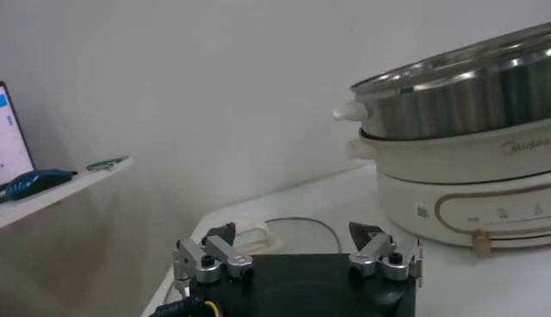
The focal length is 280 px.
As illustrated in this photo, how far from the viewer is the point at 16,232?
2.754 feet

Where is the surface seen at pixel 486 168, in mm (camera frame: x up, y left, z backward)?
(-8, -222, -297)

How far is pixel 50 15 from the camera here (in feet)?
2.24

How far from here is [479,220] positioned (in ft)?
1.03

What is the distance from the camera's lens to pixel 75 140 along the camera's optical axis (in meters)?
0.76

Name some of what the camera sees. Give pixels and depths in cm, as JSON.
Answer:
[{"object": "cover", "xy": [293, 231], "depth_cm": 52.8}]

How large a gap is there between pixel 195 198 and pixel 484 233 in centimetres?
66.2

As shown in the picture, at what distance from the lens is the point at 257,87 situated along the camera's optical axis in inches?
27.87

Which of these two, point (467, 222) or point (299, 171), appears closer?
point (467, 222)

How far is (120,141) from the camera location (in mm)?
757

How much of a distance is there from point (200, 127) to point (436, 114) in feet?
1.89

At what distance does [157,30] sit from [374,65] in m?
0.54

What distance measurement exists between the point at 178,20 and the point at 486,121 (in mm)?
668

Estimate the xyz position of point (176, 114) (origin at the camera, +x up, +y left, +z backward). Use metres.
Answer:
(0.119, 0.265, -0.733)

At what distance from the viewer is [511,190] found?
292mm

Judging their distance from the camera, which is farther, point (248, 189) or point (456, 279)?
point (248, 189)

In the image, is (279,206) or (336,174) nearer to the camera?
(279,206)

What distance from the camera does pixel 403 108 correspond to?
0.33 m
